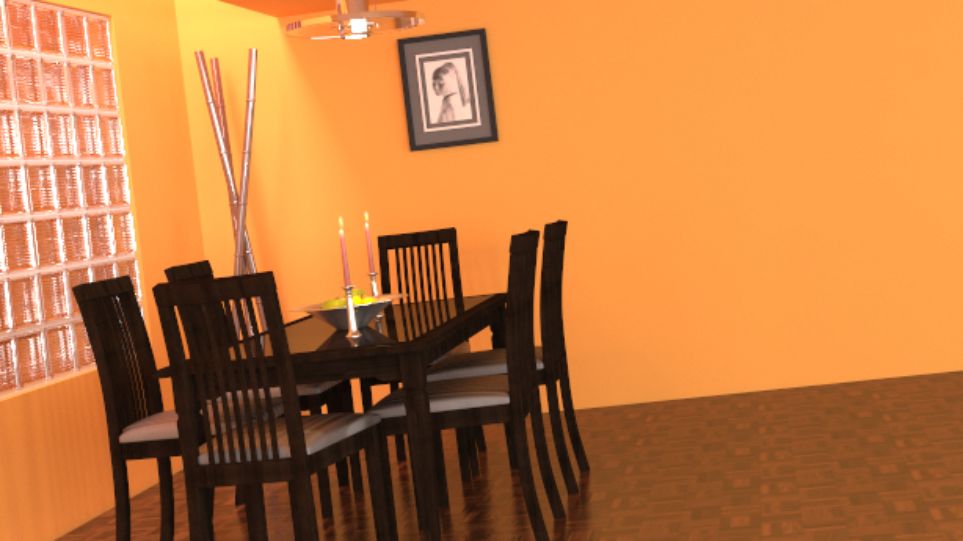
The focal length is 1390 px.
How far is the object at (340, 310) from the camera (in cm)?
398.0
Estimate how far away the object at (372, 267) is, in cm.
425.8
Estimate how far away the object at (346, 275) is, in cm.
371.0
